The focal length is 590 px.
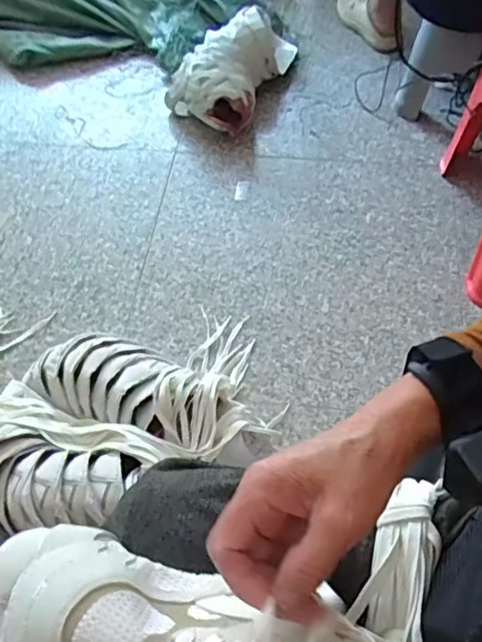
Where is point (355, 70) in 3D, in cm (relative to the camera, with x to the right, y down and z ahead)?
(27.0, -58.1, 142.4)

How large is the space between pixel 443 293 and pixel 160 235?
554mm

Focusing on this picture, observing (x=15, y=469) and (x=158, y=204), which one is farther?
(x=158, y=204)

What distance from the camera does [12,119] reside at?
141.6cm

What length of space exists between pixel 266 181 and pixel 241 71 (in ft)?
0.802

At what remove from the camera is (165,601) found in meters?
0.358

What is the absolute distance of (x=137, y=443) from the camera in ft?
2.609

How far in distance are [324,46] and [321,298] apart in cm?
76.3

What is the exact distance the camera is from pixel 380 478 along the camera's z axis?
30.1 cm

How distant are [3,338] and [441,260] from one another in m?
0.812

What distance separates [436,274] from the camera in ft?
3.589

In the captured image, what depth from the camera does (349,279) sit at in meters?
1.104

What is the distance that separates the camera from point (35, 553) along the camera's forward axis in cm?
40.0

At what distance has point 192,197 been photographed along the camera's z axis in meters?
1.253

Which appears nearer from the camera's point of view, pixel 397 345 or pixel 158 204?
pixel 397 345

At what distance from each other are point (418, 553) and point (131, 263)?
2.862 feet

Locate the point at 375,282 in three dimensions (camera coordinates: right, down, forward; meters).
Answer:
(0.250, -0.069, 1.092)

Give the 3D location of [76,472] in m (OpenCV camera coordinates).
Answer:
(-0.215, 0.200, 0.774)

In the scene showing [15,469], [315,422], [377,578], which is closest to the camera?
[377,578]

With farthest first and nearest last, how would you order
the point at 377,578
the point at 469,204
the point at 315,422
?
the point at 469,204, the point at 315,422, the point at 377,578

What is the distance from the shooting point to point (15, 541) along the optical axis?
42.3 centimetres

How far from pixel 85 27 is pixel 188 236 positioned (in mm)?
700

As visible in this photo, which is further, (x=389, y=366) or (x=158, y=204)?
(x=158, y=204)
